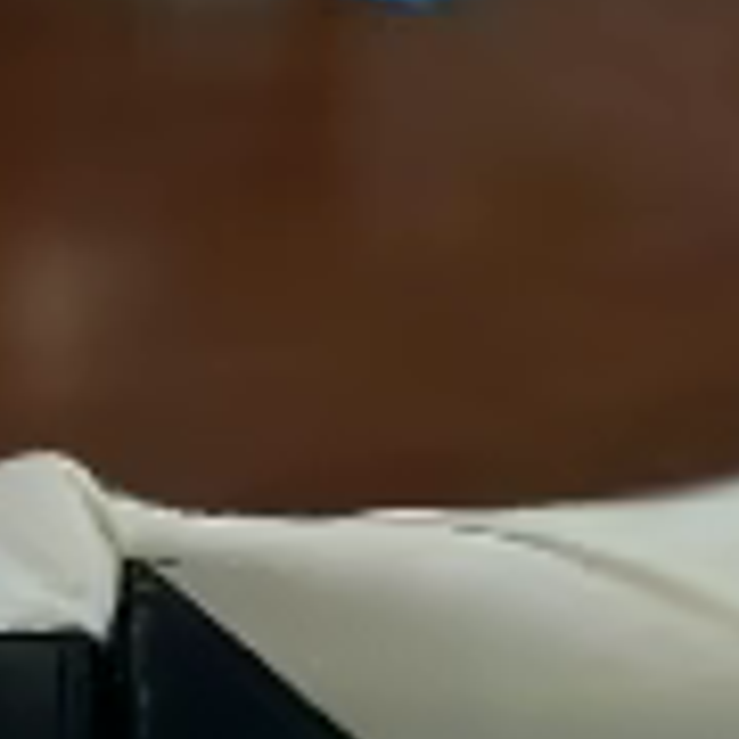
Prompt: distance from camera to the point at 595,348 (inches)? Digits only.
Response: 42.5

Prompt: distance from camera to the point at 554,266 (inches)? Digits only.
Response: 44.4

Prompt: distance from camera to the point at 398,275 (inches)? Digits only.
Response: 43.2

Prompt: distance from camera to the point at 192,307 (inches)? Digits only.
Response: 41.3

